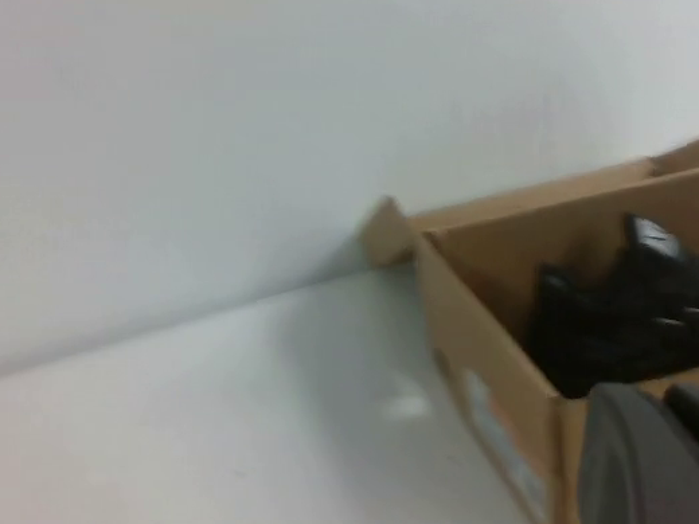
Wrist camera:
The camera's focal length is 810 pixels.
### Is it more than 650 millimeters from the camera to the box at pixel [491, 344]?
No

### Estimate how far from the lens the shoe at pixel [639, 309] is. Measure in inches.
That's 22.8 inches.

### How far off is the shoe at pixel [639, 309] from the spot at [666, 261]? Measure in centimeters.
3.9 centimeters or so.

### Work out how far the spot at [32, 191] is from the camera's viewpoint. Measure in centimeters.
Roughly 66.5 centimeters from the viewpoint.

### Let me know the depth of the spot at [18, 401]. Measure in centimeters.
The depth is 71.5 centimeters.

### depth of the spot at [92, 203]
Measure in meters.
About 0.687 meters.

